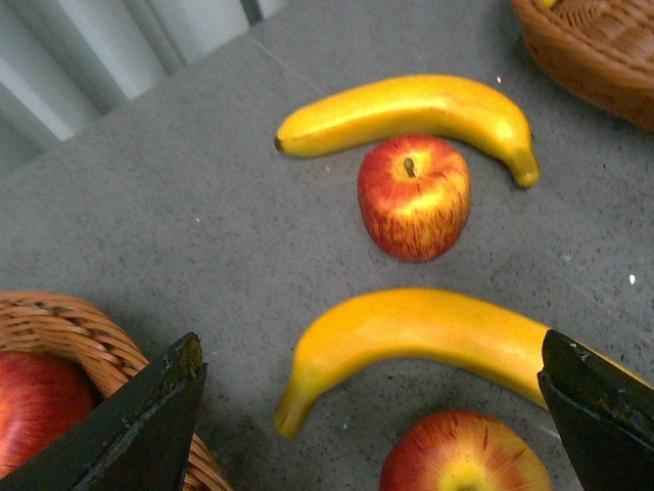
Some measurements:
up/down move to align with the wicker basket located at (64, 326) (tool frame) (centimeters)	down 7
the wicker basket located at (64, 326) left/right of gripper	left
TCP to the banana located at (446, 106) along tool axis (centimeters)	22
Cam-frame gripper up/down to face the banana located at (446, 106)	up
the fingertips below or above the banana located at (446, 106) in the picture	below
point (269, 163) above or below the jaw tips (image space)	above
